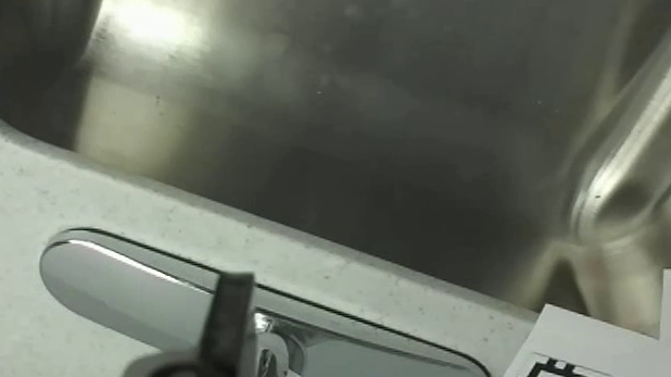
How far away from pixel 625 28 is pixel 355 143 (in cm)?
18.2

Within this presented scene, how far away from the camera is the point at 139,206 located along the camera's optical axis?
39.8 centimetres

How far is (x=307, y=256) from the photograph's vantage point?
1.327 feet

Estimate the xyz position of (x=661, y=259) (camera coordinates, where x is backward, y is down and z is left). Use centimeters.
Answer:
(-45.7, 4.0, -18.5)

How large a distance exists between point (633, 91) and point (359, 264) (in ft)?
0.707

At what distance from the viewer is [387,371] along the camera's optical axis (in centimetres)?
43.0

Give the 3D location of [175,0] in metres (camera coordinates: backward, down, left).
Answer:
(-0.496, -0.117, 0.100)

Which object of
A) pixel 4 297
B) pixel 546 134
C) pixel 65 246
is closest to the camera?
pixel 65 246

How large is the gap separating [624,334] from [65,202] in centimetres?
29.4

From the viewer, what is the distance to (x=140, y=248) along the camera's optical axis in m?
0.409

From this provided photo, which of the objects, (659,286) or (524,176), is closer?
(659,286)

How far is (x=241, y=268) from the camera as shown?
1.355 feet

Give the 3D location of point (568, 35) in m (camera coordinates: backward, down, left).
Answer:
(-0.490, -0.093, -0.141)

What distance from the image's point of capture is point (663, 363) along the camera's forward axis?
0.421 meters

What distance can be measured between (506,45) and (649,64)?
0.085 meters

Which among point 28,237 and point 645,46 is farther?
point 645,46

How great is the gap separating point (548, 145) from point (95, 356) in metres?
0.317

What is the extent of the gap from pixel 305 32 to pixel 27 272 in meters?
0.220

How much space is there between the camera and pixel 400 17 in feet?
1.625

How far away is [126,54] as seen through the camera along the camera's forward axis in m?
0.507

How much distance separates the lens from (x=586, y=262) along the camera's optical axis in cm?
50.3

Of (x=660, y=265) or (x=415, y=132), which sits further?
(x=415, y=132)

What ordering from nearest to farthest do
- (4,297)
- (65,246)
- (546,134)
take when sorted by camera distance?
1. (65,246)
2. (4,297)
3. (546,134)
